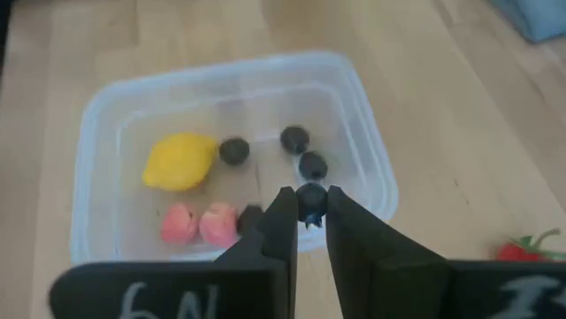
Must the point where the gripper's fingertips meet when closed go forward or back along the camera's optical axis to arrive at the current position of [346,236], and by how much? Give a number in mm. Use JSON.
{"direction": "back", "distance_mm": 34}

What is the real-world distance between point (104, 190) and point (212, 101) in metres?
0.125

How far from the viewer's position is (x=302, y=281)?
220 mm

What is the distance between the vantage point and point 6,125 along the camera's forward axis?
10.67 inches

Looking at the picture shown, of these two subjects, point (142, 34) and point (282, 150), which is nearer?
point (282, 150)

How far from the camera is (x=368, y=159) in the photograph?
0.261 meters

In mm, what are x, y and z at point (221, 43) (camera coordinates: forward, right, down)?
(312, -68, -128)

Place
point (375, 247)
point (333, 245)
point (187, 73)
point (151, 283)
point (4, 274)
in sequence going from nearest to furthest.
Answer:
point (151, 283) < point (375, 247) < point (333, 245) < point (4, 274) < point (187, 73)

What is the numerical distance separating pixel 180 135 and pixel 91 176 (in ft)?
0.304

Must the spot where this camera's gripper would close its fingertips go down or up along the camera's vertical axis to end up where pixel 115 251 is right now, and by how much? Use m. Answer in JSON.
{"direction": "down", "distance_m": 0.054}

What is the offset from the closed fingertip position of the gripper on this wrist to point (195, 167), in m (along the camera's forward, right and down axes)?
(0.120, -0.081, -0.013)

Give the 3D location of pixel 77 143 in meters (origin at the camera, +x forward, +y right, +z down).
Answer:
(0.264, -0.193, -0.015)

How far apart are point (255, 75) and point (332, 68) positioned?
82 mm

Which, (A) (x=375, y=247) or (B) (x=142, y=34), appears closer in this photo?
(A) (x=375, y=247)

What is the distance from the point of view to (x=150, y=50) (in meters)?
0.308

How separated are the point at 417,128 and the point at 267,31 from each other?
7.57 inches

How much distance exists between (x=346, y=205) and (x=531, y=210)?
249 millimetres

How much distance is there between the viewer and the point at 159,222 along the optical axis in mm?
236

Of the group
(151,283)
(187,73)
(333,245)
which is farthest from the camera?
(187,73)

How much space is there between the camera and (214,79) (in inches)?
11.55

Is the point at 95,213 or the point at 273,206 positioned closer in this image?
the point at 273,206

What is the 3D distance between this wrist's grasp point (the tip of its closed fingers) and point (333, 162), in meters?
0.154

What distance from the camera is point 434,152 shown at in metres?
0.263

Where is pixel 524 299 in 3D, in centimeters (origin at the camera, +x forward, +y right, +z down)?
(3.5, 3.0, 1.7)

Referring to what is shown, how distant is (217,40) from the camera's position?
31.4cm

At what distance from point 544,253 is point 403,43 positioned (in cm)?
23.3

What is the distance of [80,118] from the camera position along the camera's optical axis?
0.275m
